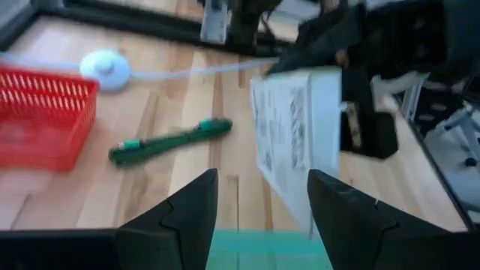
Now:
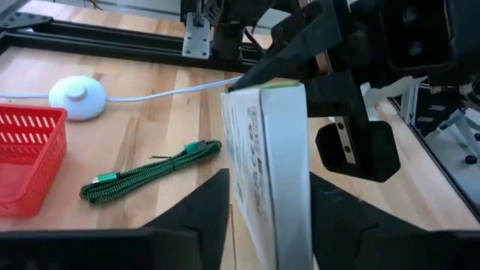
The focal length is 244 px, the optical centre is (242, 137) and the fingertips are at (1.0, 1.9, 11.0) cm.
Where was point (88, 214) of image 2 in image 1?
[114, 173]
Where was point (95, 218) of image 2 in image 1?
[121, 177]
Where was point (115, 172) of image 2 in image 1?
[138, 139]
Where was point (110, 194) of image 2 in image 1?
[133, 158]
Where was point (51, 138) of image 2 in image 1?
[85, 106]
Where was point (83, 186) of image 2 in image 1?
[111, 149]
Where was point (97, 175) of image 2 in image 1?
[123, 141]
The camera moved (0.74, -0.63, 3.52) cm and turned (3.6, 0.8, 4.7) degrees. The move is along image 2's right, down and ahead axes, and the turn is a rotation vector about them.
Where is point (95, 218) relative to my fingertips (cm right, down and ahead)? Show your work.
Same point in image 1: (121, 177)
Lens distortion: small
Corrected for the turn = (121, 177) rotated by (-3.6, -0.8, -4.7) degrees = (119, 203)
Parallax in x = 119 - 95 = 24 px
Pixels from centre = 119 - 242 = -123 px
Depth = (focal length * move right - pixels from centre * move ahead) / parallax = (244 * 0.74 - (-123) * 3.52) / 24 = (180.56 - (-432.96)) / 24 = 613.52 / 24 = 25.6 cm
Right of the camera: about -15.6 cm
Down from the camera: about 8.7 cm
Offset = (right, down, depth) - fingertips = (-15.6, 8.7, 25.6) - (1.0, 1.9, 11.0) = (-16.6, 6.8, 14.6) cm
Would closing now pinch that exact spot? no
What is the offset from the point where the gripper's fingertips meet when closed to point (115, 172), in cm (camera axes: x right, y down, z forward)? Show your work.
Same point in image 1: (138, 139)
Lens distortion: small
Corrected for the turn = (138, 139) rotated by (-3.6, -0.8, -4.7) degrees = (135, 163)
Parallax in x = 135 - 115 = 20 px
Pixels from centre = 135 - 242 = -107 px
Depth = (focal length * move right - pixels from centre * move ahead) / parallax = (244 * 0.74 - (-107) * 3.52) / 20 = (180.56 - (-376.64)) / 20 = 557.2 / 20 = 27.9 cm
Right of the camera: about -14.7 cm
Down from the camera: about 4.0 cm
Offset = (right, down, depth) - fingertips = (-14.7, 4.0, 27.9) - (1.0, 1.9, 11.0) = (-15.7, 2.1, 16.9) cm
Would closing now pinch that exact spot? no
